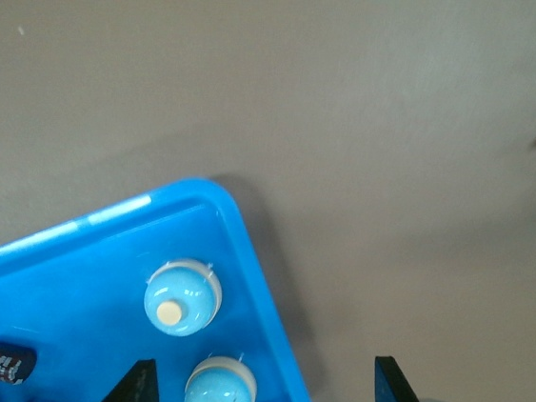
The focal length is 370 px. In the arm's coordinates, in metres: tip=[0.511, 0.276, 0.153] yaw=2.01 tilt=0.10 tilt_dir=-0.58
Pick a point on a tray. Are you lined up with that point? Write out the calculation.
Tray: at (65, 286)
Spot straight below the gripper: (292, 267)
Gap right in the image ≈ -0.208 m
Gap up in the image ≈ -0.018 m
Image right, in the arm's axes = (cos(yaw), sin(yaw)) = (cos(2.01), sin(2.01)) = (-0.425, 0.905)
Image up, in the arm's axes = (-sin(yaw), cos(yaw)) = (-0.905, -0.425)
Move = gap right * image right + gap up * image up = -0.208 * (-0.425, 0.905) + (-0.018) * (-0.905, -0.425) = (0.105, -0.181) m
Goal = tip + move = (0.511, 0.276) + (0.105, -0.181) = (0.616, 0.095) m
Distance to move = sqrt(0.105^2 + (-0.181)^2) = 0.209 m
Lined up (within 0.02 m)? 0.209 >= 0.02, so no
